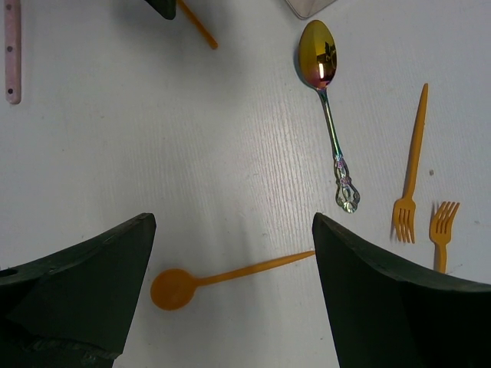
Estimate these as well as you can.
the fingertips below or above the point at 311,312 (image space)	above
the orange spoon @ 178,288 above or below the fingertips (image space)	below
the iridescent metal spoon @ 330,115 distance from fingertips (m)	0.227
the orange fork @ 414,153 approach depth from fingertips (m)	0.154
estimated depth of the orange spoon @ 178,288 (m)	0.309
